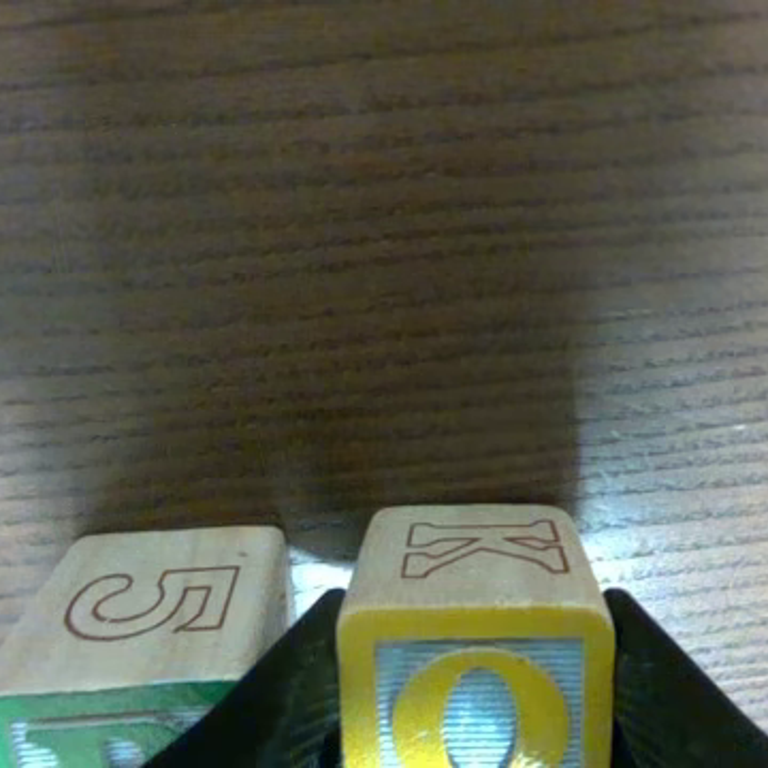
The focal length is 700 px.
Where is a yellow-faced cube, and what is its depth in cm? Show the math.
Position in the image: (472, 621)
Edges: (338, 636), (613, 636)
Size in the image = 613 - 338 = 275 px
Real size ≈ 3.0 cm
Distance from the camera = focal length * real size / size in the image = 700 * 3.0 / 275 = 7.6 cm
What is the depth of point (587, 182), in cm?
8.8
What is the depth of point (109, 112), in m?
0.079
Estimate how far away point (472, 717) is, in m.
0.076
